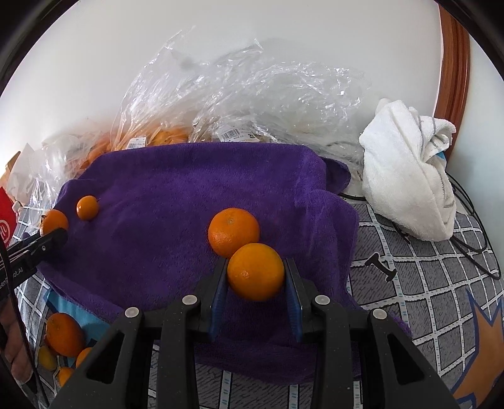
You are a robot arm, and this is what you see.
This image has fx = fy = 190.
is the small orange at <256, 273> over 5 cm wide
Nope.
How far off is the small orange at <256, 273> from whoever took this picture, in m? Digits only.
0.098
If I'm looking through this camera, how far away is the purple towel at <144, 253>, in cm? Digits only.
15.3
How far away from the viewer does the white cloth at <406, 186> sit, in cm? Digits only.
13.8
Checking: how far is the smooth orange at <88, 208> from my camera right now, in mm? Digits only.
170
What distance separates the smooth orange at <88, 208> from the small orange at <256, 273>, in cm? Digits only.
21.9
